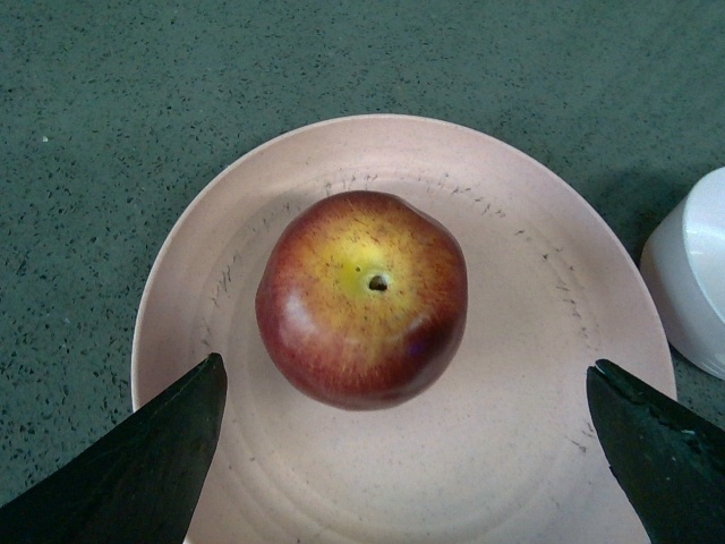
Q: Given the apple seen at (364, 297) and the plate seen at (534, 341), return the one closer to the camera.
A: the apple
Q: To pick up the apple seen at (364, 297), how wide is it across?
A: approx. 6.8cm
